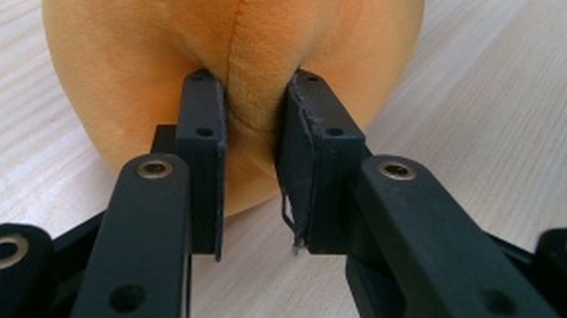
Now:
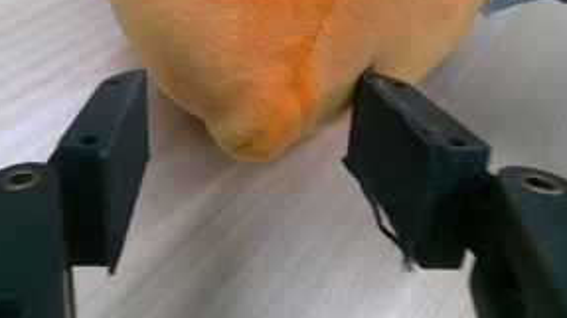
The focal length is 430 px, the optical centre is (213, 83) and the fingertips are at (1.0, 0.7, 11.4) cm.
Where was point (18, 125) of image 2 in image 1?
[30, 158]
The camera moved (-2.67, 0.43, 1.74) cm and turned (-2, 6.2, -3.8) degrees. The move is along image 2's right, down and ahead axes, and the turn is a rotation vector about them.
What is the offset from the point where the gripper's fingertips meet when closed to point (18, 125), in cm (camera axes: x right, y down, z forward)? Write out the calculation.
Same point in image 1: (30, 158)
Lens distortion: small
With the camera's turn undone = (30, 158) rotated by (2, -6.2, 3.8) degrees = (-31, 132)
Disparity in x = -31 − 18 = -49 px
Pixels from centre = -31 − 213 = -244 px
Depth = (focal length × move right − pixels from centre × move ahead) ÷ disparity = (430 × (-2.67) − (-244) × 1.74) ÷ (-49) = (-1148.1 − (-424.56)) ÷ (-49) = -723.54 ÷ (-49) = 14.8 cm
Right of the camera = (x − centre x) × depth ÷ focal length = (18 − 213) × 14.8 ÷ 430 = -6.7 cm
Down from the camera = (y − centre y) × depth ÷ focal length = (125 − 83) × 14.8 ÷ 430 = 1.4 cm
From the fingertips = (right, down, depth) − fingertips = (-6.7, 1.4, 14.8) − (1.0, 0.7, 11.4) = (-7.7, 0.7, 3.4) cm
Is that point where the fingertips would close? no
